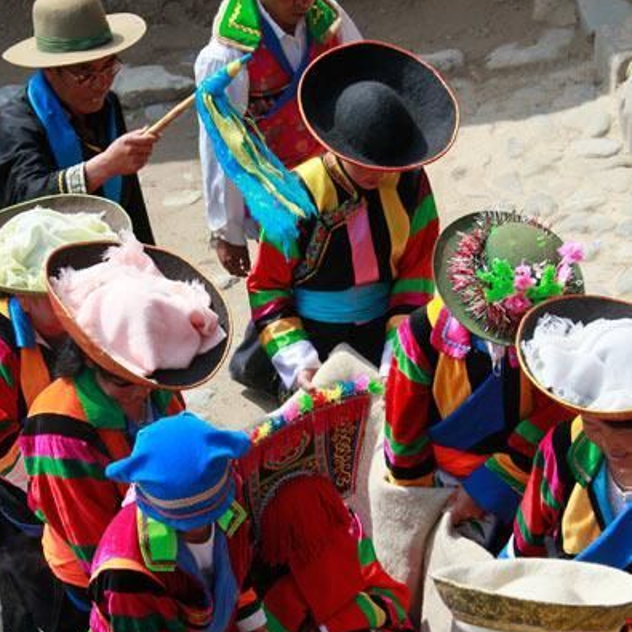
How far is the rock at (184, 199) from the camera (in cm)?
794.5
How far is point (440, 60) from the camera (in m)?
8.688
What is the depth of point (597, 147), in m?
7.836
